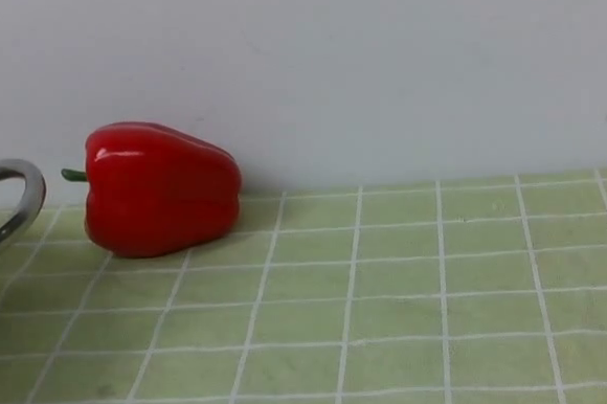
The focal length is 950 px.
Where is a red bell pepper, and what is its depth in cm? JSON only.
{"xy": [161, 200], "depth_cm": 49.2}
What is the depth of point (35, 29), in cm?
53.4
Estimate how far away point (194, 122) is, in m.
0.561
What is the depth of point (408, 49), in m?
0.522
